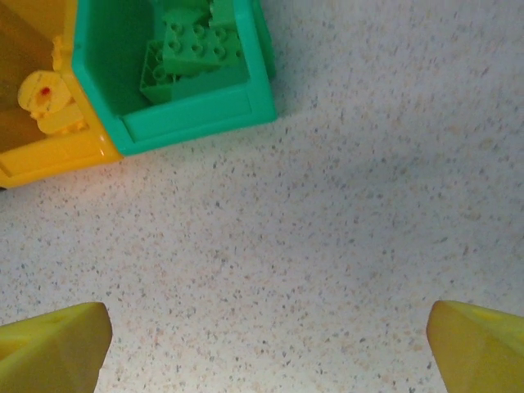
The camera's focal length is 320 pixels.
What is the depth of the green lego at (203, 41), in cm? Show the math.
Actual size ≈ 3.2 cm
Edge pixels: (203, 26), (203, 70)
Apparent size = 70 − 26 = 44 px
Distance from the camera = focal length × actual size / apparent size = 320 × 3.2 / 44 = 23.3 cm
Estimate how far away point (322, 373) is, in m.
0.189
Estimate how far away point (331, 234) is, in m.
0.209
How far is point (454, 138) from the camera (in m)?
0.202
